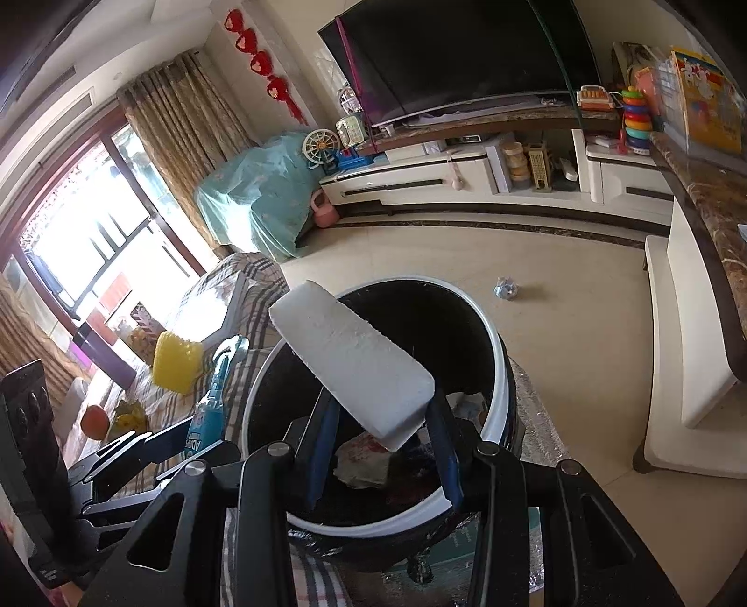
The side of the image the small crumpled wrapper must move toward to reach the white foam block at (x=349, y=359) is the left.
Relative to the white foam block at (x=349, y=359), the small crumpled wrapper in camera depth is farther.
